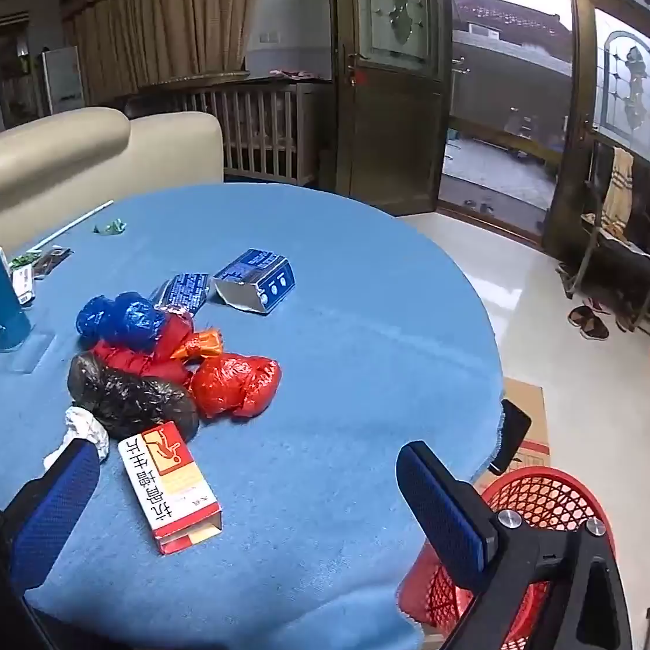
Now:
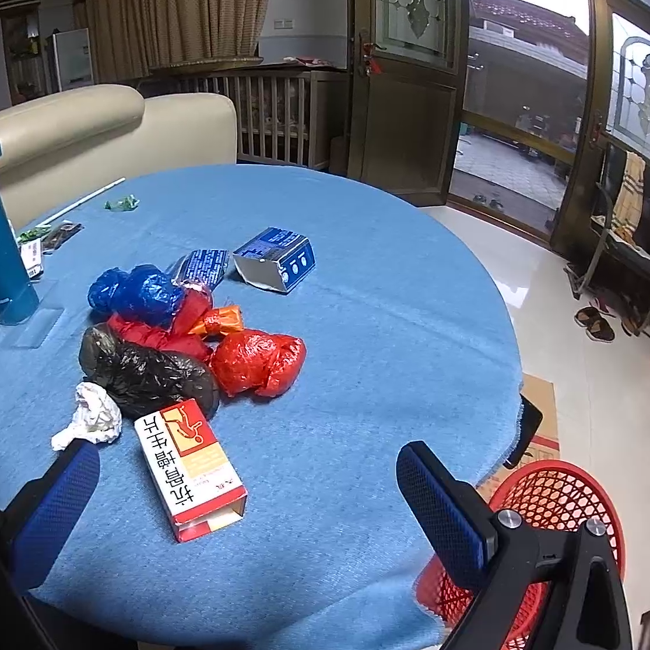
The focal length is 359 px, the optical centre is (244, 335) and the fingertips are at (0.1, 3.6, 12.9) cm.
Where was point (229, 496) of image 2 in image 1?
[204, 512]
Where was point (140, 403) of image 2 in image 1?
[125, 426]
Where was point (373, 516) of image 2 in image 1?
[347, 529]
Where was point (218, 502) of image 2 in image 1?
[194, 517]
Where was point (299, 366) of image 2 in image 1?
[275, 387]
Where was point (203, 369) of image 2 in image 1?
[182, 393]
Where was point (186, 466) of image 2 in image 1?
[165, 485]
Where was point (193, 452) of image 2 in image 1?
[172, 471]
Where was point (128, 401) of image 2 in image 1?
[114, 424]
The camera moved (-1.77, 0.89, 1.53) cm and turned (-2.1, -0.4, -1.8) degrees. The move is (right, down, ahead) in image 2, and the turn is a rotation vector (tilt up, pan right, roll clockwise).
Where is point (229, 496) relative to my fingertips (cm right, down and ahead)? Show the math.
Same point in image 1: (204, 512)
Lens distortion: too large to triangulate
Depth ≈ 19.4 cm
Right of the camera ≈ -0.9 cm
Down from the camera ≈ 9.4 cm
Offset = (right, down, depth) - fingertips = (-0.9, 9.4, 19.4) - (0.1, 3.6, 12.9) = (-1.0, 5.8, 6.5) cm
Between the fingers? no
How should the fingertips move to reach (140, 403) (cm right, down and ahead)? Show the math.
Same point in image 1: (125, 426)
Lens distortion: too large to triangulate
Depth ≈ 26.0 cm
Right of the camera ≈ -7.9 cm
Down from the camera ≈ 5.2 cm
Offset = (right, down, depth) - fingertips = (-7.9, 5.2, 26.0) - (0.1, 3.6, 12.9) = (-8.0, 1.6, 13.1) cm
Between the fingers? no
